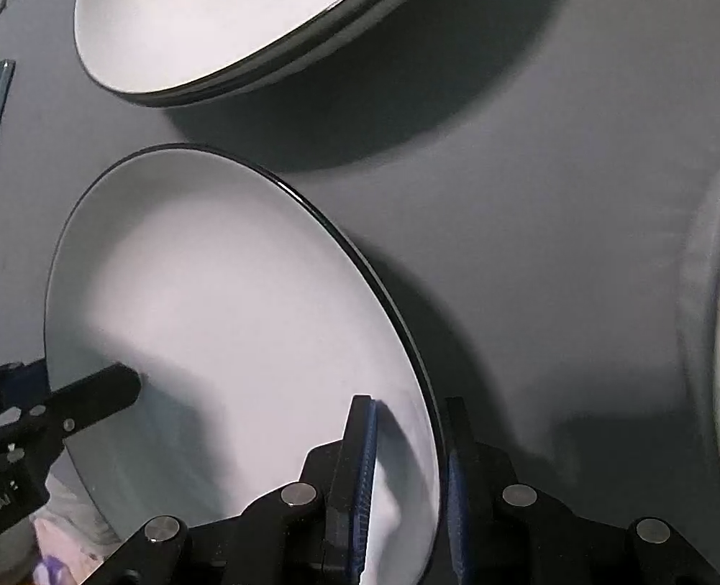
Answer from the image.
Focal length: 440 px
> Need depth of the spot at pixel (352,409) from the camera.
Roughly 10.7 cm
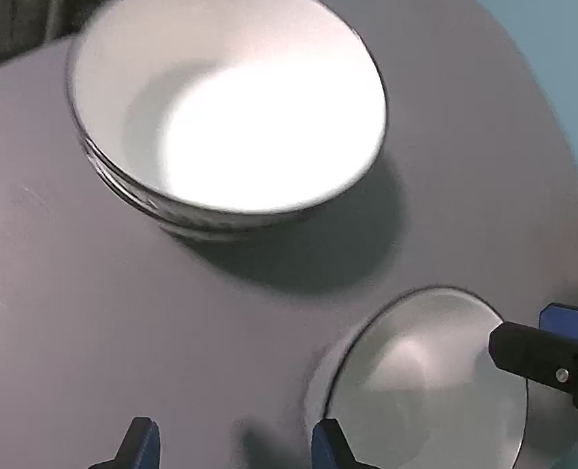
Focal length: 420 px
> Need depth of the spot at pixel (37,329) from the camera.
Roughly 13.7 cm
